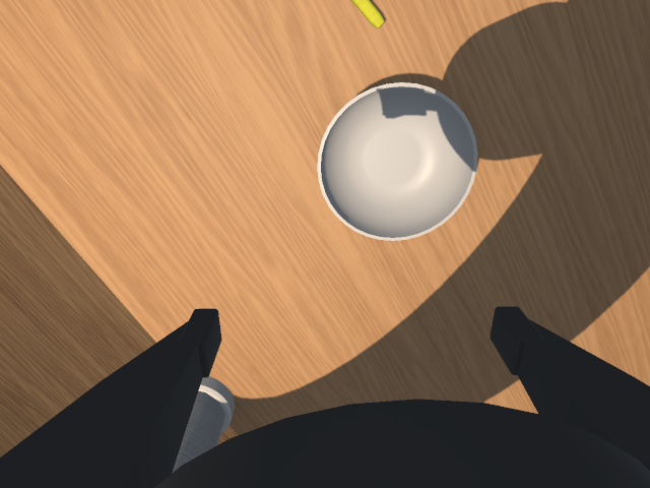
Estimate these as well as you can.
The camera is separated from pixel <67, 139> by 0.41 m.
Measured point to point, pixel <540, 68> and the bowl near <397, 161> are 0.14 m apart.
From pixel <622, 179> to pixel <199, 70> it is 0.41 m.
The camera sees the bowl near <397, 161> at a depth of 0.40 m.
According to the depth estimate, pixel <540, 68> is 0.37 m from the camera.
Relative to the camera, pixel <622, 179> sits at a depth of 0.41 m.
